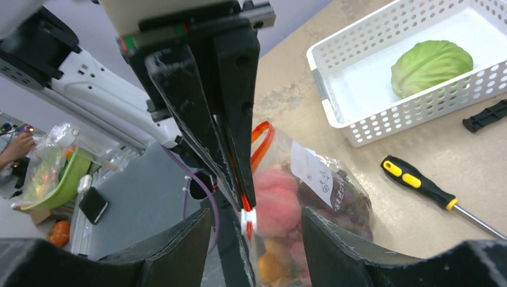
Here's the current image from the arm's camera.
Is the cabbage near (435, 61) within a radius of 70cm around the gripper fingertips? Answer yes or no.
Yes.
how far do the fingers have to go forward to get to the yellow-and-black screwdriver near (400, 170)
Roughly 15.5cm.
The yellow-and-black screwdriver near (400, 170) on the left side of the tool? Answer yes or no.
No.
